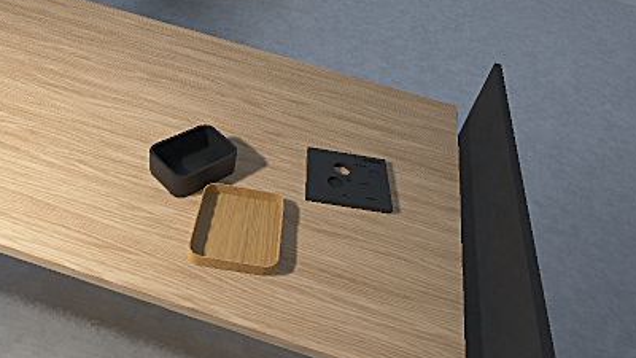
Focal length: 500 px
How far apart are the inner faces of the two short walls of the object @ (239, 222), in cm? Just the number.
19
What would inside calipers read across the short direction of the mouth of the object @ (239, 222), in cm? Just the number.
17
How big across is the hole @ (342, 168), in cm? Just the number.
4
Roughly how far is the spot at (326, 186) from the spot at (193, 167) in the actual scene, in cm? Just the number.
30
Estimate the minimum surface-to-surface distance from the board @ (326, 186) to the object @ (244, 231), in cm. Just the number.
6
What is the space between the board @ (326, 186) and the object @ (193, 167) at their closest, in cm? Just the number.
17
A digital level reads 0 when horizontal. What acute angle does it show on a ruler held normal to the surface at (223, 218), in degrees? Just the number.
90
